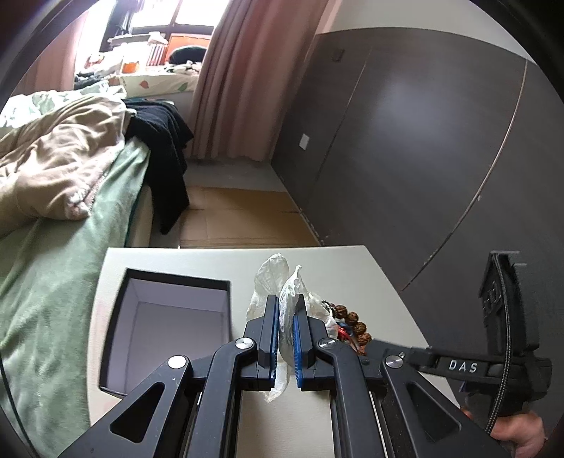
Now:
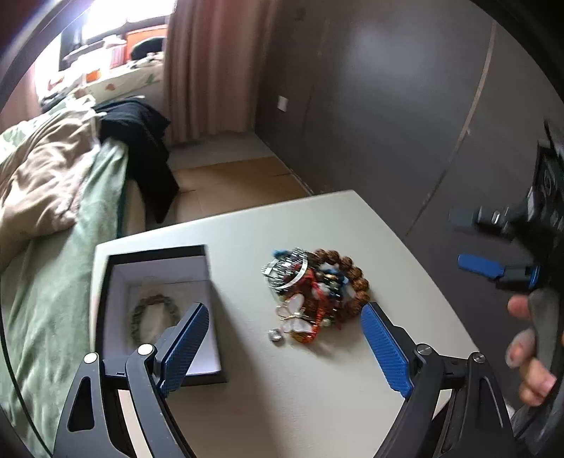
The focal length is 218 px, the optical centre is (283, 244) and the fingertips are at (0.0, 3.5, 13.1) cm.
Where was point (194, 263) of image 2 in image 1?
[215, 296]
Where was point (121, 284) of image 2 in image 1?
[133, 299]
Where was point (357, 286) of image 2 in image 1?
[361, 341]
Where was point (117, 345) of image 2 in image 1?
[123, 358]
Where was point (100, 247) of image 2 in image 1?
[112, 251]
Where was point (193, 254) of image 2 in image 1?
[216, 287]
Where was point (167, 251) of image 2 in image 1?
[189, 279]
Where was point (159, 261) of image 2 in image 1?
[178, 286]
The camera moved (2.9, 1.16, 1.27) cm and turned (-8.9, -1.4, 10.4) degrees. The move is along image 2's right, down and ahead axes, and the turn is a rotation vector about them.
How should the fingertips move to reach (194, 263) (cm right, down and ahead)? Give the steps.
Match in image 1: (215, 296)
Lens distortion: small
With the camera's turn undone = (215, 296) rotated by (8.9, 1.4, -10.4) degrees = (230, 272)
Shift in x = 230 - 194 = 36 px
Pixels from centre = 230 - 283 = -53 px
Depth = (focal length * move right - pixels from centre * move ahead) / shift = (218 * 2.9 - (-53) * 1.27) / 36 = (632.2 - (-67.31)) / 36 = 699.51 / 36 = 19.4 cm
Right of the camera ~ -8.5 cm
Down from the camera ~ 1.8 cm
From the fingertips = (right, down, depth) - fingertips = (-8.5, 1.8, 19.4) - (0.0, 3.5, 13.1) = (-8.5, -1.7, 6.3) cm
If I closed now, would that point be between the fingertips? no
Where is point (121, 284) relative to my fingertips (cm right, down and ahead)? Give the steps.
Match in image 1: (133, 299)
Lens distortion: too large to triangulate
Depth by eye ~ 17.5 cm
Right of the camera ~ -16.6 cm
Down from the camera ~ 4.1 cm
From the fingertips = (right, down, depth) - fingertips = (-16.6, 4.1, 17.5) - (0.0, 3.5, 13.1) = (-16.6, 0.6, 4.4) cm
If I closed now, would that point be between the fingertips? no
